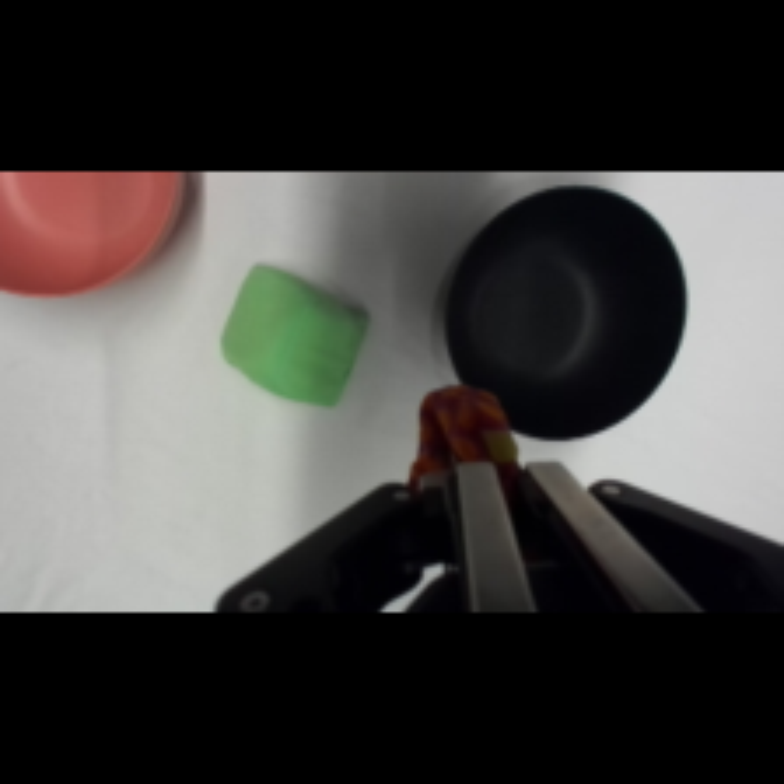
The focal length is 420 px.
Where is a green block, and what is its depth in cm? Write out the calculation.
Pixel: (292, 334)
Edge pixels: (232, 307), (351, 367)
Size in the image = sqrt((351 - 232)**2 + (367 - 307)**2) = 133 px
True size ~ 10.0 cm
Distance = focal length * true size / size in the image = 420 * 10.0 / 133 = 31.6 cm
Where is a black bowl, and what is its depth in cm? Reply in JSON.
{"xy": [565, 306], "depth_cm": 35.4}
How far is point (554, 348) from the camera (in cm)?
36.0
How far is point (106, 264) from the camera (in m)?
0.303
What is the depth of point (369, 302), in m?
0.342
